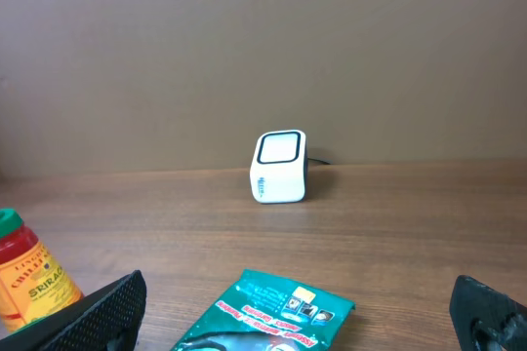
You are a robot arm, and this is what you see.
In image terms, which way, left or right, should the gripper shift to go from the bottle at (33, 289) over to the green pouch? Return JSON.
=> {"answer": "right"}
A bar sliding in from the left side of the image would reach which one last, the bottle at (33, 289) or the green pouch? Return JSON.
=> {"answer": "the green pouch"}
